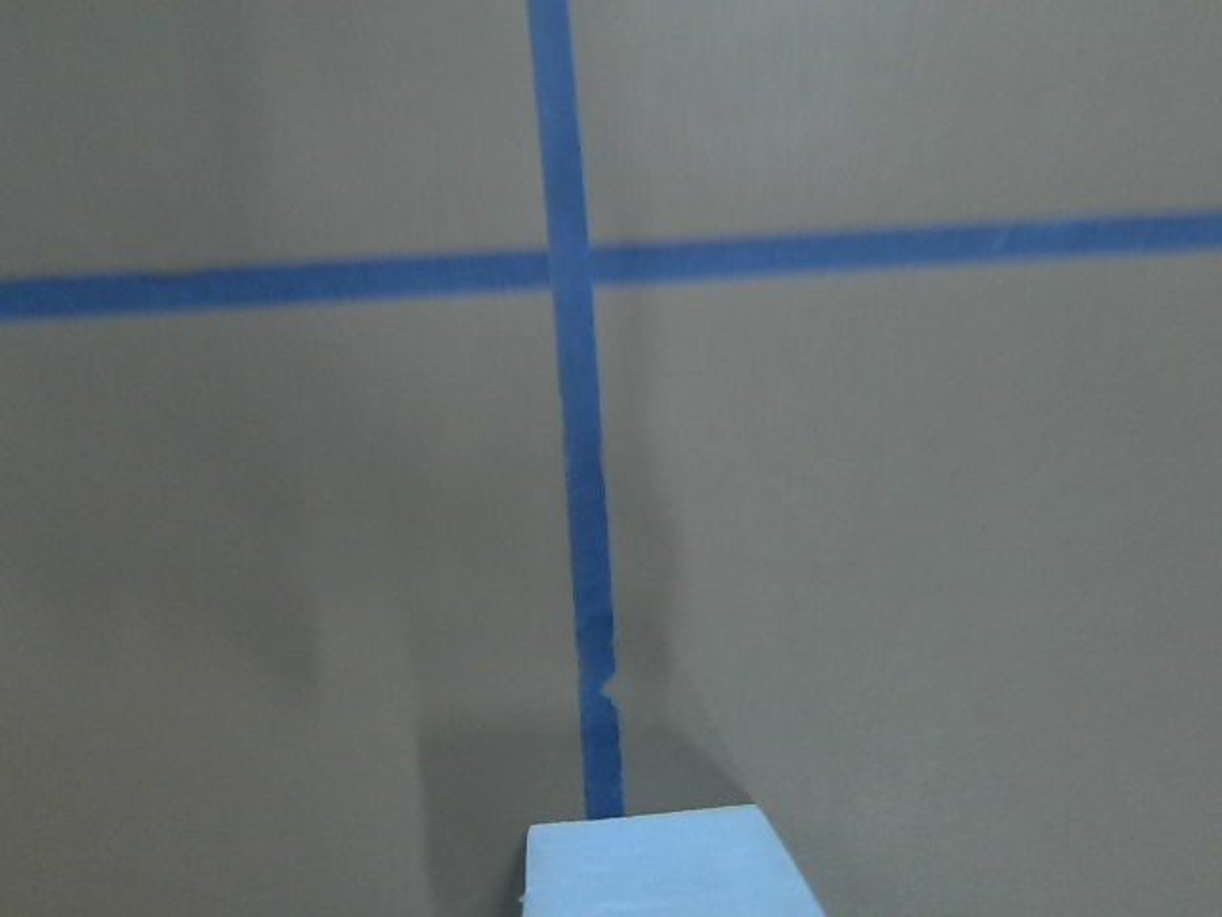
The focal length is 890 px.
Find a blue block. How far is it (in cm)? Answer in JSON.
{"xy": [707, 860], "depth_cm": 19.4}
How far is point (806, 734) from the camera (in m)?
0.23
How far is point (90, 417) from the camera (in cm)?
21.1
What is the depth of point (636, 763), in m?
0.22
